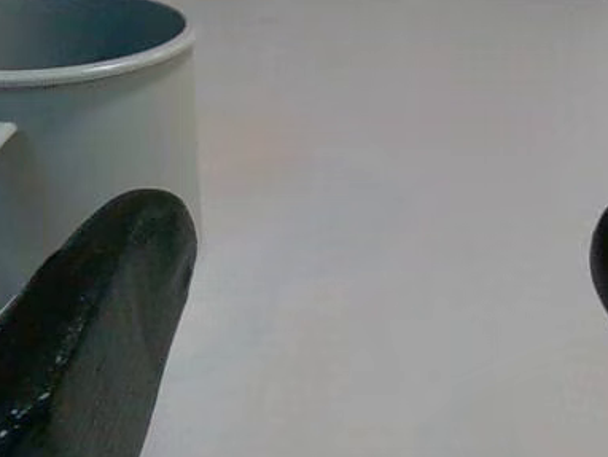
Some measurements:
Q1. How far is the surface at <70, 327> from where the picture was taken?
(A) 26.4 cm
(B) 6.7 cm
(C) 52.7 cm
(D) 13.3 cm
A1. B

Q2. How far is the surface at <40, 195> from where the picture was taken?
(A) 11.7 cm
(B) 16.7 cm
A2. B

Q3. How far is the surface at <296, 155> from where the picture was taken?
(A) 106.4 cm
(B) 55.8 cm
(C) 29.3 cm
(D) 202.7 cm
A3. C

